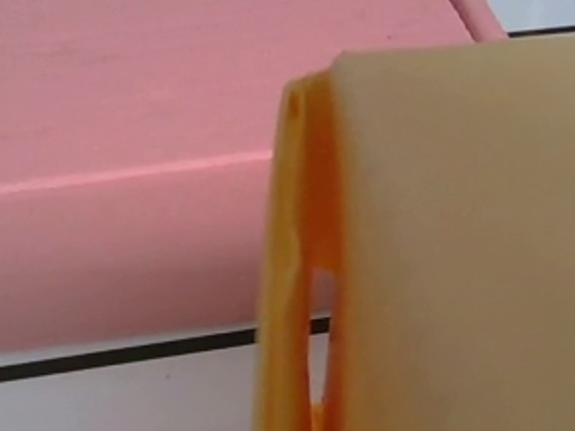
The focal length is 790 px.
Q: How far into the scene is the spot at pixel (254, 294), counting from the camera?
A. 24.0 centimeters B. 16.2 centimeters C. 35.7 centimeters D. 10.9 centimeters
A: B
Q: How far does the camera sit from the spot at pixel (178, 216)?
A. 14.6 centimeters B. 9.8 centimeters
A: A
Q: Would the spot at pixel (156, 220) be more than 25 centimeters from the camera in this shot?
A. Yes B. No
A: B
Q: From this vantage point, how far off is the spot at pixel (26, 206)?
A. 7.9 centimeters B. 13.9 centimeters C. 24.5 centimeters
A: B
Q: i need the depth for the spot at pixel (368, 40)
A. 16.6 centimeters B. 9.3 centimeters C. 5.2 centimeters D. 2.9 centimeters
A: A
Q: what is distance between the spot at pixel (164, 384) and the spot at pixel (254, 294)
(in centimeters)
A: 2.5 centimeters
Q: I'd like the distance from the camera to the spot at pixel (164, 384).
A. 15.5 centimeters B. 8.5 centimeters C. 4.6 centimeters D. 28.3 centimeters
A: A
